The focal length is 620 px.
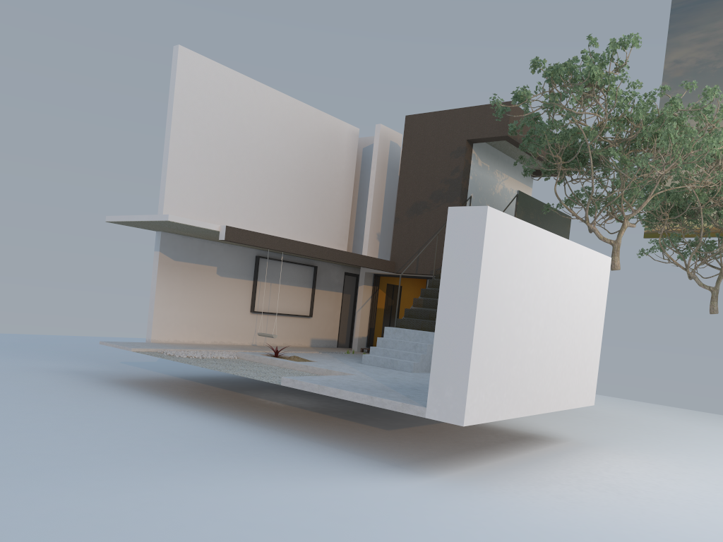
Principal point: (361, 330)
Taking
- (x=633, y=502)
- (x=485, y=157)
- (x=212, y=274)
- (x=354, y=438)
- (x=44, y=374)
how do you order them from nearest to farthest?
(x=633, y=502)
(x=354, y=438)
(x=44, y=374)
(x=212, y=274)
(x=485, y=157)

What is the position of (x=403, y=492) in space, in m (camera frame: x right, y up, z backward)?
(0.42, -1.62, -6.22)

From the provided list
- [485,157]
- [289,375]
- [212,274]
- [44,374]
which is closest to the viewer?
[289,375]

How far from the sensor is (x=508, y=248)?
23.2 feet

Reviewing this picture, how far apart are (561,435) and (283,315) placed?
7.15 metres

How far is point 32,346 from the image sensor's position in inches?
615

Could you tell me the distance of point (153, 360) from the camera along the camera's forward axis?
49.7 feet

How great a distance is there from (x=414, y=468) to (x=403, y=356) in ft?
14.1

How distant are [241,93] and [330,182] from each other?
3.31 meters

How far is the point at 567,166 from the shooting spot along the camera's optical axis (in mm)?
11949

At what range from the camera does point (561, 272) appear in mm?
8336

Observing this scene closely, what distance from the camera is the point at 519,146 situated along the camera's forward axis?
12861 millimetres

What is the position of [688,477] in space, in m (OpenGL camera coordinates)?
(4.35, -1.97, -8.31)

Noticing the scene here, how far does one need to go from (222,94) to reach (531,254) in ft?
27.3

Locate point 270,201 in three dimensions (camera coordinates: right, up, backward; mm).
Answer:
(-2076, 2940, -14264)

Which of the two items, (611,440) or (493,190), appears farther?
(493,190)

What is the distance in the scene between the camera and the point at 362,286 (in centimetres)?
1592

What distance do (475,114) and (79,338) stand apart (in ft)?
43.6

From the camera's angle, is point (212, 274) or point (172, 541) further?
point (212, 274)

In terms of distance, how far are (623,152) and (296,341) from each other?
832 centimetres

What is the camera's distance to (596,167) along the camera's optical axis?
40.0 feet

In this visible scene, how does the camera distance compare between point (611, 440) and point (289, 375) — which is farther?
point (611, 440)

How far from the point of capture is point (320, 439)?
326 inches
